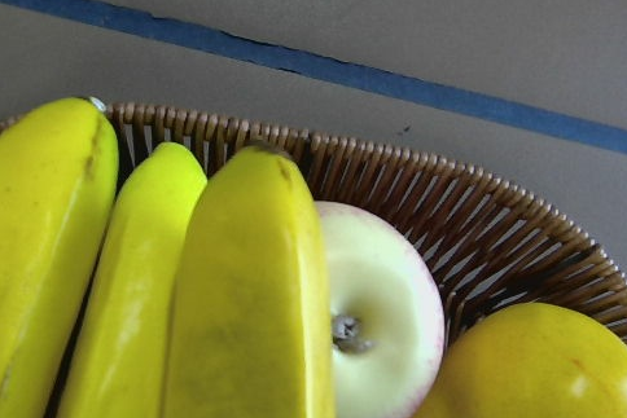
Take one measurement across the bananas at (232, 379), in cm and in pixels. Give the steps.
Real span ≈ 3.9 cm
Opposite edges: (163, 382), (330, 375)
Span in the image = √((330 - 163)² + (382 - 375)²) = 167 px
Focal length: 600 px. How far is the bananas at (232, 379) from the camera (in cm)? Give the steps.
Depth = focal length · real span / span in the image = 600 · 3.9 / 167 = 14.0 cm
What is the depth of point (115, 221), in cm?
16.7
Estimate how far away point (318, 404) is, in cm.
13.1
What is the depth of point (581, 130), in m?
0.253
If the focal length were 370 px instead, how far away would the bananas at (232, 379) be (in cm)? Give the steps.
Depth = focal length · real span / span in the image = 370 · 3.9 / 167 = 8.6 cm
